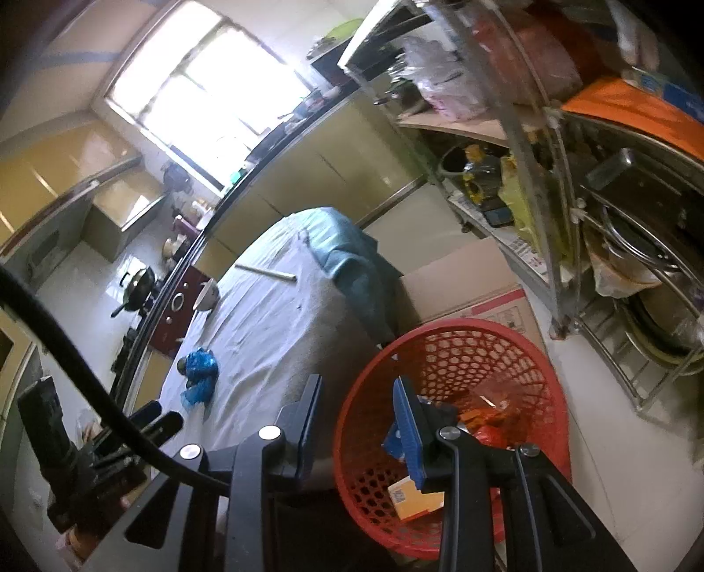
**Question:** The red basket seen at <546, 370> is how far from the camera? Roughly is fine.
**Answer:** It's about 18 centimeters away.

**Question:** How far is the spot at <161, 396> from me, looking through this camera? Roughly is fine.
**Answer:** 75 centimeters, roughly.

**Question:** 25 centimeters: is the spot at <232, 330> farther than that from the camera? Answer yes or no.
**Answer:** Yes.

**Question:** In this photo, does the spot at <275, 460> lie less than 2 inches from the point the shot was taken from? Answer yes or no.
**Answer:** No.

